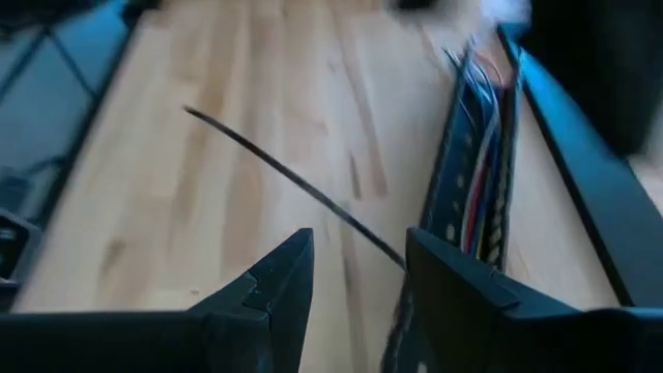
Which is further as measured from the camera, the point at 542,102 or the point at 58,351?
the point at 542,102

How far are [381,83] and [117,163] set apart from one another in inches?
10.68

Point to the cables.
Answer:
(479, 155)

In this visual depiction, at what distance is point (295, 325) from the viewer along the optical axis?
0.245ft

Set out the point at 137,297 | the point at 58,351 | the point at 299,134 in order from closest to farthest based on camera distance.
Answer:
the point at 58,351 < the point at 137,297 < the point at 299,134

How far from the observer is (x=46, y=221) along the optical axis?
10.71 inches

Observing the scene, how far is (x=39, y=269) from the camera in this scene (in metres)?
0.250

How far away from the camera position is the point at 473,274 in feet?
0.235

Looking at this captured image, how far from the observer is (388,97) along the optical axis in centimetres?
34.3

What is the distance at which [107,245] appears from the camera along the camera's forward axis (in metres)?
0.260

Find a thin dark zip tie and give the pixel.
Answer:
(290, 177)

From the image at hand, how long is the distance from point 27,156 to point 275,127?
0.237m

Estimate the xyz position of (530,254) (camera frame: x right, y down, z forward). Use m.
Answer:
(0.146, 0.049, 0.241)

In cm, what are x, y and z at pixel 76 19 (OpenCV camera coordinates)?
(-35.8, -23.8, 46.8)

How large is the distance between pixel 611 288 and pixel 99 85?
1.679ft

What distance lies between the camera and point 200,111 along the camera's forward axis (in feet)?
1.126

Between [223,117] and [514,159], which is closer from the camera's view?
[514,159]

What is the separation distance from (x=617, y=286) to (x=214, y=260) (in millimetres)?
282

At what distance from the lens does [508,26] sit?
0.407 metres
